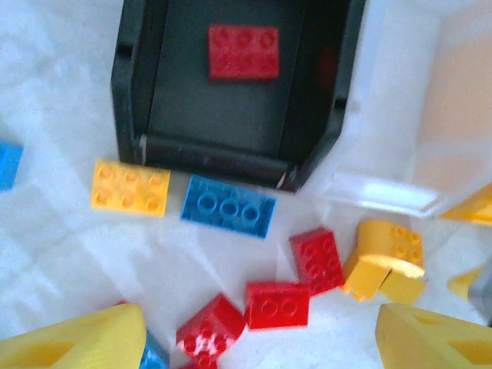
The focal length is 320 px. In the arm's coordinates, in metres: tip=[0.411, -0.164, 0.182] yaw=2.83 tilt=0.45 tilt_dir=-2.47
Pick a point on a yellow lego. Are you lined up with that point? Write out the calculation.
Yellow lego: at (130, 187)
Spot straight below the gripper: (205, 227)
Offset right in the image ≈ -0.052 m
Offset up in the image ≈ 0.033 m
Image right, in the arm's axes = (cos(yaw), sin(yaw)) = (cos(2.83), sin(2.83)) = (-0.952, 0.307)
Image up, in the arm's axes = (-sin(yaw), cos(yaw)) = (-0.307, -0.952)
Move = offset right × image right + offset up × image up = -0.052 × (-0.952, 0.307) + 0.033 × (-0.307, -0.952) = (0.039, -0.047) m
Target = tip + move = (0.411, -0.164) + (0.039, -0.047) = (0.450, -0.211) m
Length of the move = √(0.039² + (-0.047)²) = 0.061 m
Lined up (within 0.02 m)? 0.061 ≥ 0.02, so no
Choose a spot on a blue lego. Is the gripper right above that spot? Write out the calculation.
Blue lego: at (227, 206)
Spot straight below the gripper: (205, 227)
Offset right in the image ≈ 0.014 m
Offset up in the image ≈ 0.017 m
Image right, in the arm's axes = (cos(yaw), sin(yaw)) = (cos(2.83), sin(2.83)) = (-0.952, 0.307)
Image up, in the arm's axes = (-sin(yaw), cos(yaw)) = (-0.307, -0.952)
Move = offset right × image right + offset up × image up = 0.014 × (-0.952, 0.307) + 0.017 × (-0.307, -0.952) = (-0.019, -0.012) m
Target = tip + move = (0.411, -0.164) + (-0.019, -0.012) = (0.392, -0.176) m
Length of the move = √((-0.019)² + (-0.012)²) = 0.022 m
Lined up (within 0.02 m)? 0.022 ≥ 0.02, so no
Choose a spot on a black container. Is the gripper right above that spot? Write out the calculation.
Black container: at (131, 90)
Spot straight below the gripper: (205, 227)
Offset right in the image ≈ -0.042 m
Offset up in the image ≈ 0.083 m
Image right, in the arm's axes = (cos(yaw), sin(yaw)) = (cos(2.83), sin(2.83)) = (-0.952, 0.307)
Image up, in the arm's axes = (-sin(yaw), cos(yaw)) = (-0.307, -0.952)
Move = offset right × image right + offset up × image up = -0.042 × (-0.952, 0.307) + 0.083 × (-0.307, -0.952) = (0.015, -0.092) m
Target = tip + move = (0.411, -0.164) + (0.015, -0.092) = (0.426, -0.256) m
Length of the move = √(0.015² + (-0.092)²) = 0.093 m
Lined up (within 0.02 m)? 0.093 ≥ 0.02, so no
